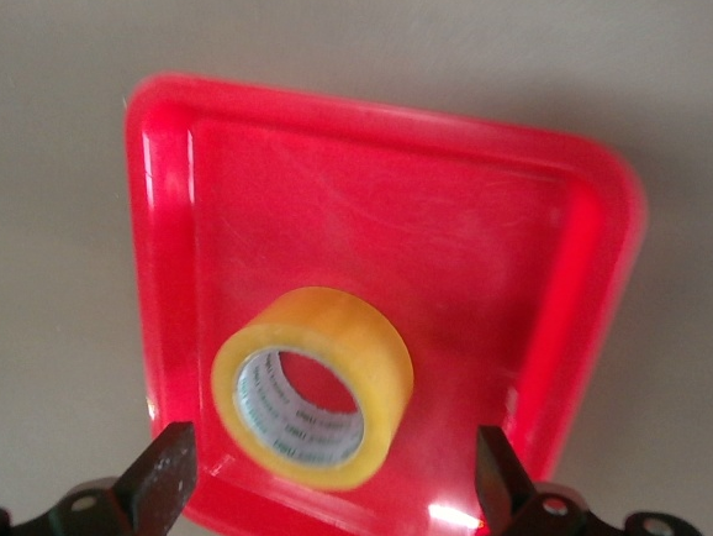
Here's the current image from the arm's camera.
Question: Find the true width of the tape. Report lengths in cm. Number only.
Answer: 11.1

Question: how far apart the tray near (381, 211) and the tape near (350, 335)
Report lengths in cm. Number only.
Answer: 7.0

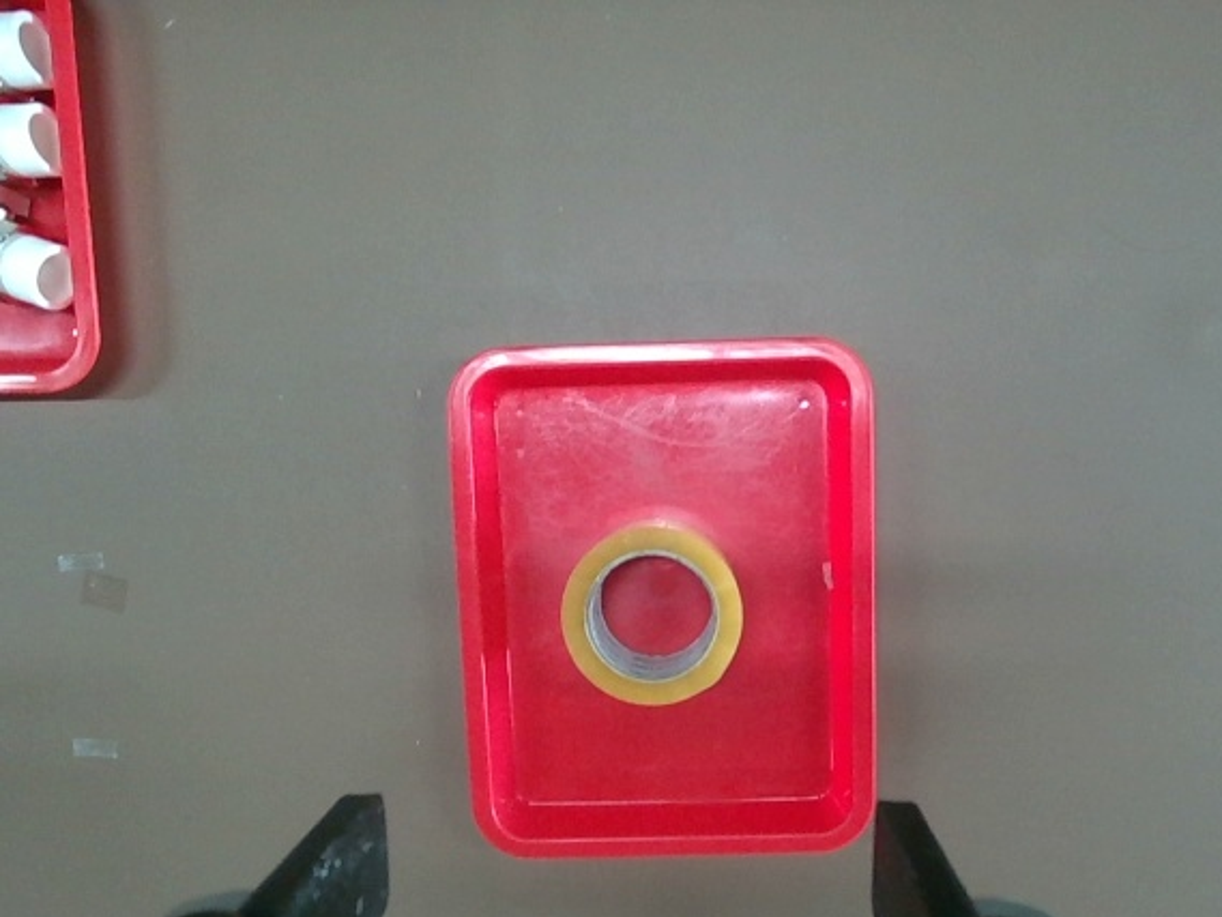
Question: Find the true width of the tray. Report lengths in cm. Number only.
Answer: 26.7

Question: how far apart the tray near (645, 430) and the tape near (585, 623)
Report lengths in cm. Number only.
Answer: 13.3

